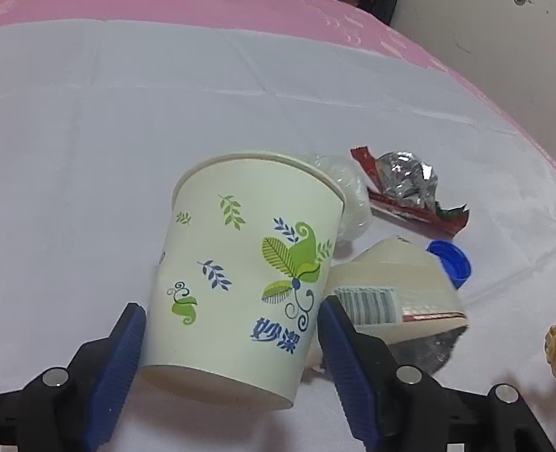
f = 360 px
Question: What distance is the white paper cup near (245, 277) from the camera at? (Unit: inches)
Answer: Approx. 4.1 inches

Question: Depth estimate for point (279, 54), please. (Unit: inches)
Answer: Approx. 19.0 inches

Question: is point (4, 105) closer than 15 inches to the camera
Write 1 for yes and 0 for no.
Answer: 1

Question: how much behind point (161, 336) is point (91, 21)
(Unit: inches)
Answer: Approx. 12.5 inches

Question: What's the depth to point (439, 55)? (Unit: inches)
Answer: Approx. 61.4 inches

